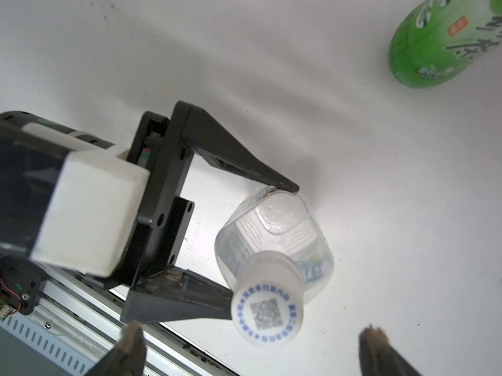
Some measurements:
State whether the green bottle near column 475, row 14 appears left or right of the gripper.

Right

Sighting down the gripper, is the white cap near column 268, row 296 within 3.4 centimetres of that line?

Yes

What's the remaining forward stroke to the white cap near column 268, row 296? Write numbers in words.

One centimetre

